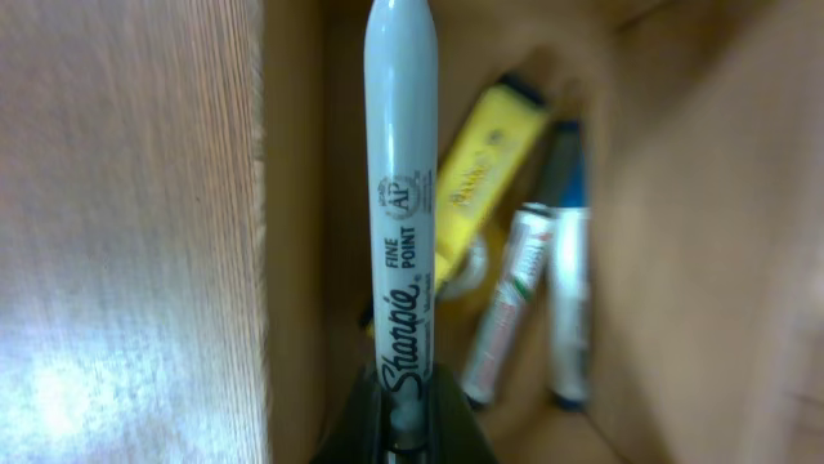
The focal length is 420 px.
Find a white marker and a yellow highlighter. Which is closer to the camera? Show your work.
White marker: pixel (402, 40), depth ≈ 6.2 cm
Yellow highlighter: pixel (507, 120), depth ≈ 16.8 cm
Depths: 6.2 < 16.8
Answer: white marker
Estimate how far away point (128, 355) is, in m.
0.203
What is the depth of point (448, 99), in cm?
19.4
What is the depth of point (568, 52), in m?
0.195
